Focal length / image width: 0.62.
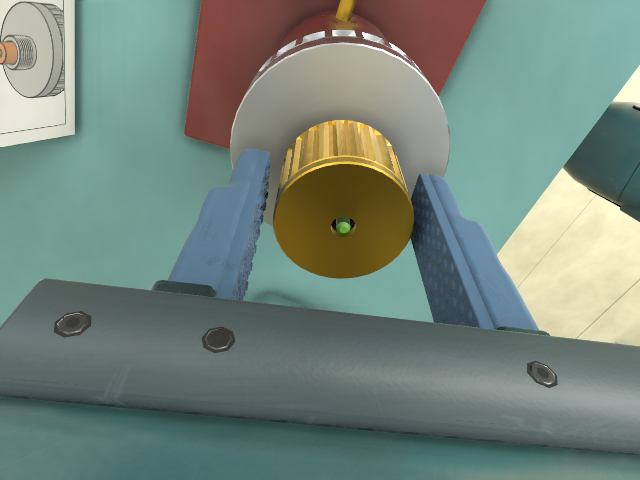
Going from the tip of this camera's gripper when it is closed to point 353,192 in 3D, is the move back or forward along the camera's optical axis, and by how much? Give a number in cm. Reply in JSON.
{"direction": "back", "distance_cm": 3.0}

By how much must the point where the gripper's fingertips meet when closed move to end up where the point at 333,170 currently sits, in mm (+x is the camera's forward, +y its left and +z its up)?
(-34, 4, 0)

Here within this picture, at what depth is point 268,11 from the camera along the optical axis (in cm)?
24.1

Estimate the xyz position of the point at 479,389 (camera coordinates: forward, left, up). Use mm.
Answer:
(60, -23, -22)

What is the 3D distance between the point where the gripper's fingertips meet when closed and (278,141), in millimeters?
33

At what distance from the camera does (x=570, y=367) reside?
66 millimetres

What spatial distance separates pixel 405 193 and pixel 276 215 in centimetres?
4.0

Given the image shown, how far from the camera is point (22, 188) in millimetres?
328

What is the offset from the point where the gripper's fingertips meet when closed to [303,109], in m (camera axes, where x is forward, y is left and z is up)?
(0.003, 0.014, 0.030)

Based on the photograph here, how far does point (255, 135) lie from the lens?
161 millimetres

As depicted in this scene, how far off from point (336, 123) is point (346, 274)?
53 mm

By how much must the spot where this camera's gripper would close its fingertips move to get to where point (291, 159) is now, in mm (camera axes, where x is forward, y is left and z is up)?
(-16, 17, 7)

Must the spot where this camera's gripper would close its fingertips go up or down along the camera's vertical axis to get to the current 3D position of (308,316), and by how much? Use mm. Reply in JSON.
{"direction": "down", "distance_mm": 33}

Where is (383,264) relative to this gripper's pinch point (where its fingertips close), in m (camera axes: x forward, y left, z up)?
(-0.013, -0.014, -0.029)

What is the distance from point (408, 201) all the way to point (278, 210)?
0.131 feet

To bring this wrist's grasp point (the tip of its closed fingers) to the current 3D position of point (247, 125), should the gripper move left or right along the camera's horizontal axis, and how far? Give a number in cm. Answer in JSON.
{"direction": "left", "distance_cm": 3.6}

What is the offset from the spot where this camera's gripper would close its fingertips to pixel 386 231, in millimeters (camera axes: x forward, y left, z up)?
(-21, -14, -17)

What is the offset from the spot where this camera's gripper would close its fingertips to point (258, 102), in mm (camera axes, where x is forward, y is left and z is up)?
(2, 31, 32)

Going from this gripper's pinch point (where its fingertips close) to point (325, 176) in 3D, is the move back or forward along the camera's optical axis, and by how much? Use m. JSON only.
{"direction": "back", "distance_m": 0.033}

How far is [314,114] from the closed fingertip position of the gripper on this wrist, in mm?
30
